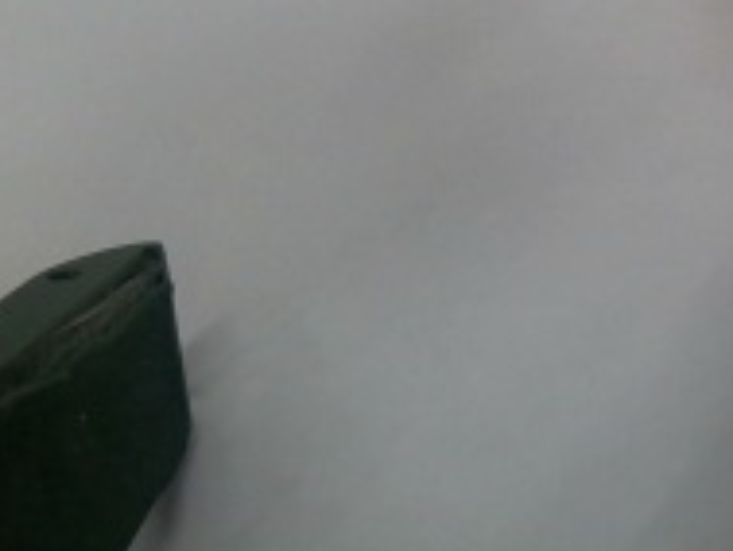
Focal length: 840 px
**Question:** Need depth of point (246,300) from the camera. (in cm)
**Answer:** Around 10.9 cm.

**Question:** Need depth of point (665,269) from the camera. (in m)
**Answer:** Around 0.105 m.

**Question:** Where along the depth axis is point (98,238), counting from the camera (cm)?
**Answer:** Around 11.4 cm.

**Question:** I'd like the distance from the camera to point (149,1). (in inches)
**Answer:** Around 5.2 in.

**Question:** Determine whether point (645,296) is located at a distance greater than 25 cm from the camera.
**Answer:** No.

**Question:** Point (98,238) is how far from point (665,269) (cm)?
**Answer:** Around 7.3 cm.

